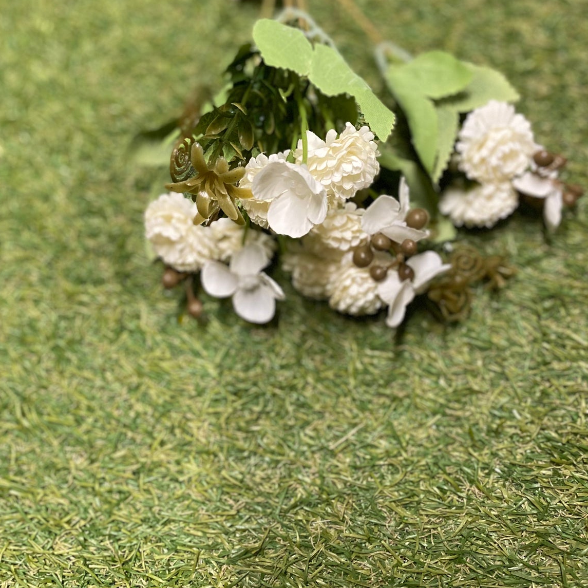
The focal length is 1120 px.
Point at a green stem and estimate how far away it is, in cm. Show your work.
Pixel: (302, 120)
Endpoints: (297, 75), (307, 162)
Span in pixels = √((307 - 297)² + (162 - 75)²) = 88 px
Physical span ≈ 3.5 cm
Depth = focal length × physical span / span in pixels = 1120 × 3.5 / 88 = 44.5 cm
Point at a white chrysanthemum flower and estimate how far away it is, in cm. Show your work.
Pixel: (495, 144)
Endpoints: (478, 180), (512, 106)
Span in pixels = √((512 - 478)² + (180 - 106)²) = 81 px
Physical span ≈ 3.7 cm
Depth = focal length × physical span / span in pixels = 1120 × 3.7 / 81 = 51.2 cm
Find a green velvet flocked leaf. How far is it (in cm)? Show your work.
Pixel: (321, 70)
Endpoints: (255, 24), (393, 121)
Span in pixels = √((393 - 255)² + (121 - 24)²) = 169 px
Physical span ≈ 6.9 cm
Depth = focal length × physical span / span in pixels = 1120 × 6.9 / 169 = 45.7 cm
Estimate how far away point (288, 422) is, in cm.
50.9
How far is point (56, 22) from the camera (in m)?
0.635
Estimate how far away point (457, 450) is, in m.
0.497
